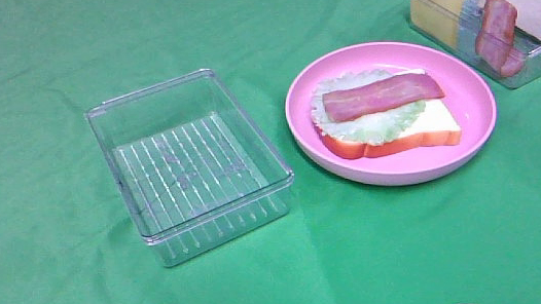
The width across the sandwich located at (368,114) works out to 135 millimeters.
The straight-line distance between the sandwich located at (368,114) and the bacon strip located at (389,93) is 35 millimeters.
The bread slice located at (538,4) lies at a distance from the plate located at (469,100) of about 179 millimeters.
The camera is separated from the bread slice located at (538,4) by 607 millimeters.
